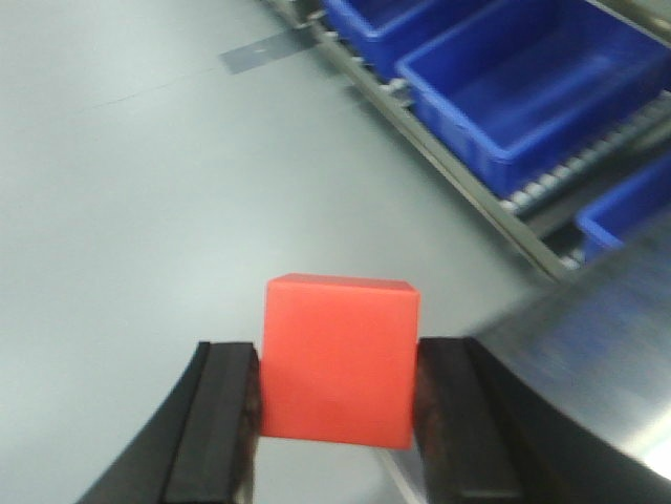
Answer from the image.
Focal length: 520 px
Let's figure out how wide the red block is.
Answer: About 0.033m
What's the distance from my viewpoint to the blue crate located at <518, 86>?
Answer: About 1.543m
I want to know how far the red block is from the camera.
Answer: About 0.113m
